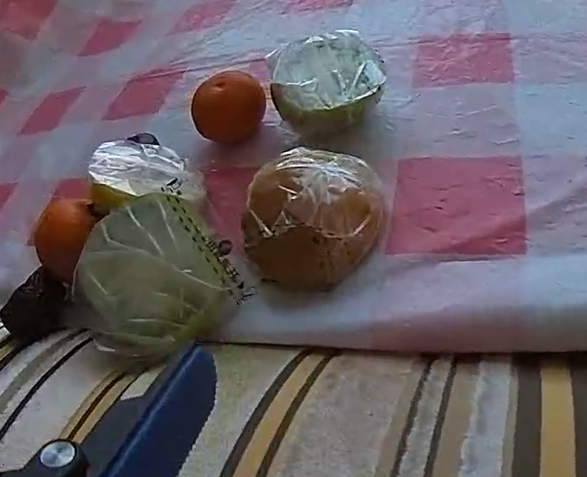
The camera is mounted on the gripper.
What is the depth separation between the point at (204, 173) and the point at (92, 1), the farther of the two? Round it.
21 centimeters
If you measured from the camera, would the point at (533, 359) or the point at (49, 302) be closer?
the point at (533, 359)
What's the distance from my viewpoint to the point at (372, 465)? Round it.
13 centimeters
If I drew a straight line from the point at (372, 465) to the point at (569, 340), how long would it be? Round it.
8 centimeters
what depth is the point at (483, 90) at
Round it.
25 centimeters
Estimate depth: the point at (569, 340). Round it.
16 centimeters
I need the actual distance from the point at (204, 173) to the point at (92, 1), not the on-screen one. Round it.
34 centimeters
